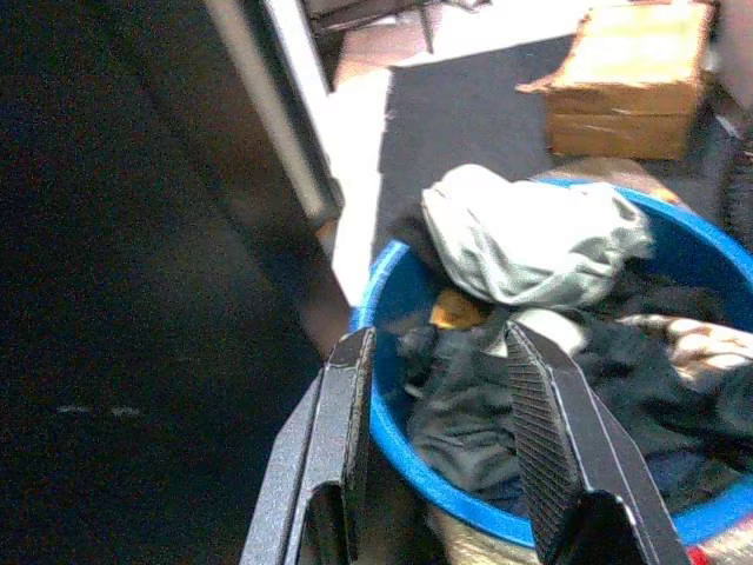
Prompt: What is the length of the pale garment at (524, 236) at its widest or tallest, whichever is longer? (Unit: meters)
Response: 0.195

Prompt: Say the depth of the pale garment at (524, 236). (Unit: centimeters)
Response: 37.9

